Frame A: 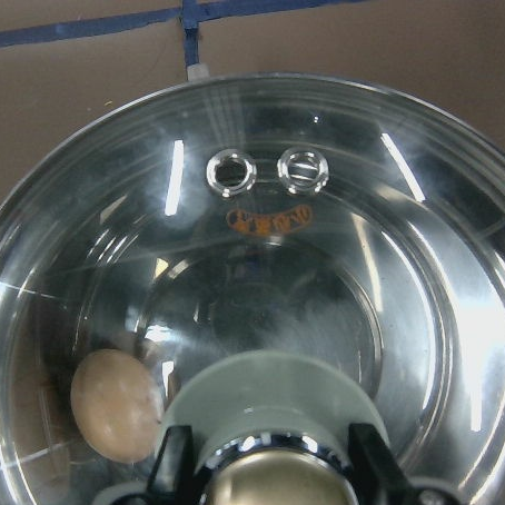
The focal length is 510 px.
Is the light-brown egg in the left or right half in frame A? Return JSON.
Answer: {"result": "left"}
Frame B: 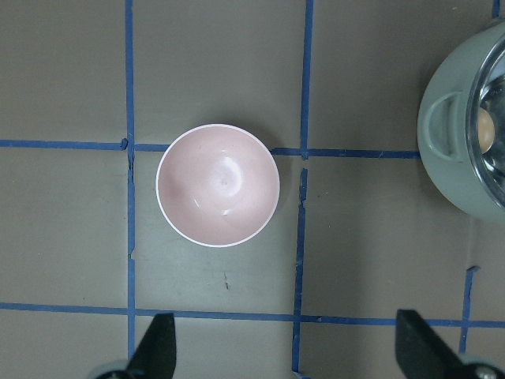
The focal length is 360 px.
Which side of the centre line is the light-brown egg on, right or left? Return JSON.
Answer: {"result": "right"}
